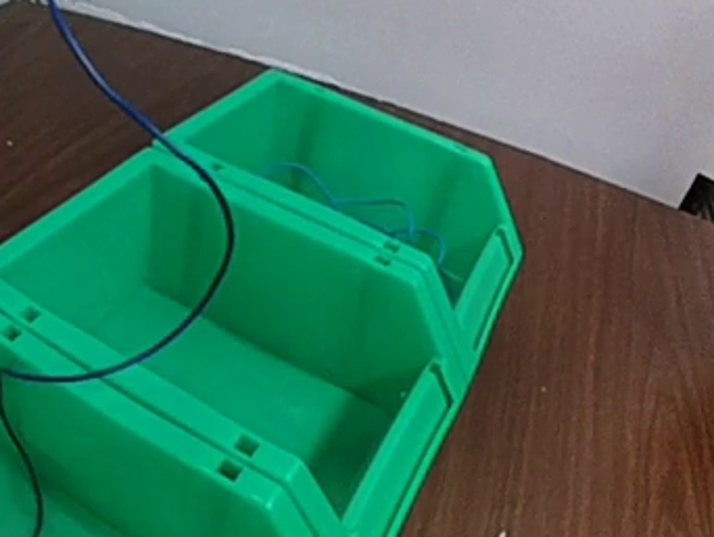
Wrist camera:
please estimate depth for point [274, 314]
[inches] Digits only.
13.0
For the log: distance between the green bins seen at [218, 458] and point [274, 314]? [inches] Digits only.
5.2
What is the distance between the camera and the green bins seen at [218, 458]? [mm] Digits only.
202
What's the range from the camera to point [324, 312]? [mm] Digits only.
315
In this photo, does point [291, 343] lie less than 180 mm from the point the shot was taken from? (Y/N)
N.
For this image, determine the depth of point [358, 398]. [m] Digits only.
0.335
